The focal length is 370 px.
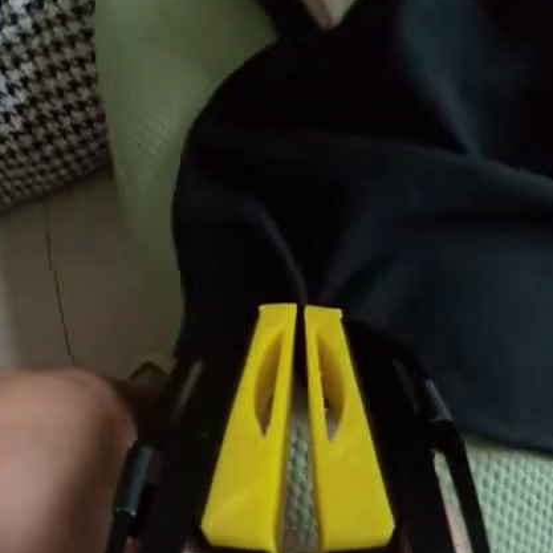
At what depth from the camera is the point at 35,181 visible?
64.1 centimetres

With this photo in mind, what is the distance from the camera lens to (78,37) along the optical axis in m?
0.44

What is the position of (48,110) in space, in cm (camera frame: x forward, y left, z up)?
(52.7, 37.7, 27.9)

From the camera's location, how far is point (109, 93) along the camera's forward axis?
290mm

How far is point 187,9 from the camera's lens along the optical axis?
0.888ft

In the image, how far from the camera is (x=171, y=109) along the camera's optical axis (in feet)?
0.81

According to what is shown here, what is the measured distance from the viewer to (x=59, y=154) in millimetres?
601

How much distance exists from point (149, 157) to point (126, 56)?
11.5 centimetres

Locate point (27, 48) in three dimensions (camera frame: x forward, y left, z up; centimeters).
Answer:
(43.5, 37.5, 34.6)

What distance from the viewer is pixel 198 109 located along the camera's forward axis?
0.24 m

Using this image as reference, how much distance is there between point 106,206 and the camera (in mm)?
681

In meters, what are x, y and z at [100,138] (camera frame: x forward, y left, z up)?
(0.609, 0.315, 0.249)

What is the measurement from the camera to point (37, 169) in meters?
0.61
